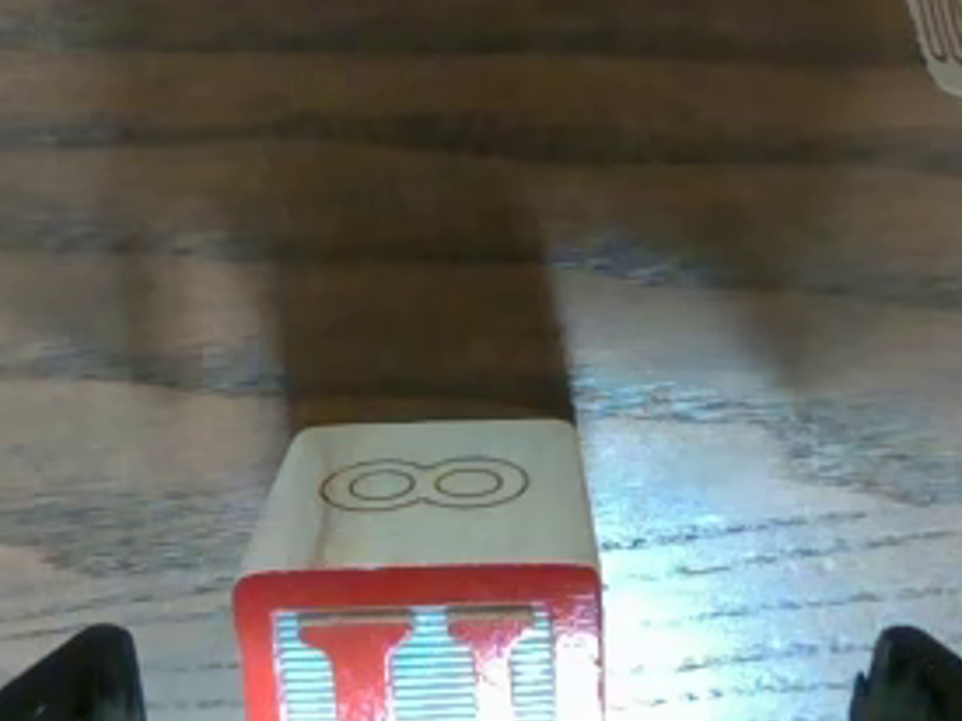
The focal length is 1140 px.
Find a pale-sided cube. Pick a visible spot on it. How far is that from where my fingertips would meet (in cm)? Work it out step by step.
Where the fingertips would meet: pixel (479, 694), depth ≈ 9.5 cm
Pale-sided cube: pixel (418, 593), depth ≈ 9.2 cm
Forward = object depth − fingertip depth = 9.2 − 9.5 = -0.3 cm
Right of the fingertips ≈ -0.5 cm
Down from the fingertips ≈ -0.9 cm
Total distance = √(forward² + right² + down²) = √((-0.3)² + (-0.5)² + (-0.9)²) = 1.1 cm
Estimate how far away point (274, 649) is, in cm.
9.3
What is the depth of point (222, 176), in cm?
11.3
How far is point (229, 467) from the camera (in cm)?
12.2
